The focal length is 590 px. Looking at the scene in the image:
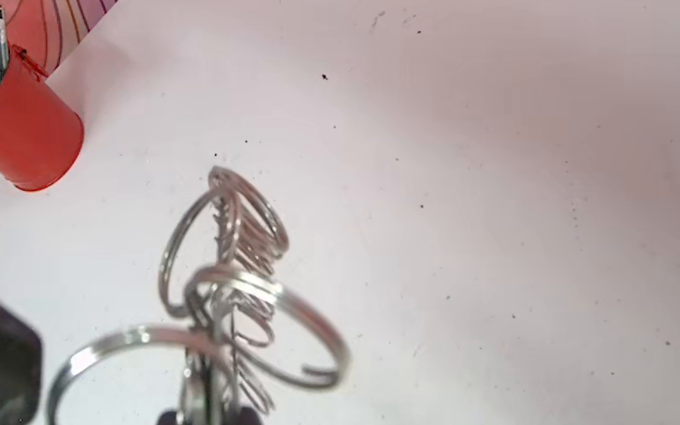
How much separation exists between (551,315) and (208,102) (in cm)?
30.9

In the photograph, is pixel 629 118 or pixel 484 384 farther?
pixel 629 118

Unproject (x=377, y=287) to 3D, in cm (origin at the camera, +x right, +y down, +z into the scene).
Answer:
(1.8, 4.3, 41.8)

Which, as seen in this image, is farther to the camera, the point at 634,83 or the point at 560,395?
the point at 634,83

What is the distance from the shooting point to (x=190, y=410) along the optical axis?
8.9cm

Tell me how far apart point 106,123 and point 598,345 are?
1.401ft

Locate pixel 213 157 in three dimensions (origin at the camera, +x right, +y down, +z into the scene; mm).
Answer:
(-111, -44, 498)

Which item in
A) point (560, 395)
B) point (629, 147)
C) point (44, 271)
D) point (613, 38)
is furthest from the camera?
point (44, 271)

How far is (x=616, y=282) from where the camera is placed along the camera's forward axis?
1.279ft

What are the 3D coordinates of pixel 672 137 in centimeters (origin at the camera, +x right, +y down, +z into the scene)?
(19.3, -4.8, 41.7)

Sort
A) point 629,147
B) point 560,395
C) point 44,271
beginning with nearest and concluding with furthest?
point 560,395 < point 629,147 < point 44,271

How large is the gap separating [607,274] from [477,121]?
0.12 meters

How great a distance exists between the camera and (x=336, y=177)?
1.513 feet

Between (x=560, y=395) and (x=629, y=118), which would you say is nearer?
(x=560, y=395)

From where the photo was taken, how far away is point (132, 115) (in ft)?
1.79

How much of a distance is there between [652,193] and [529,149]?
69 mm

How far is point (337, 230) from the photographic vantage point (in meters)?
0.44

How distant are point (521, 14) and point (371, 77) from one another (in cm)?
12.0

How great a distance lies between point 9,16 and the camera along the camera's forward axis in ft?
1.92

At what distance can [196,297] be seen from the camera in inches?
3.82

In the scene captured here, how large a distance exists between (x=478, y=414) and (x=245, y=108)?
278 millimetres

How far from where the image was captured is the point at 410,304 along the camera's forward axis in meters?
0.41

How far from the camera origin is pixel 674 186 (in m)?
0.40
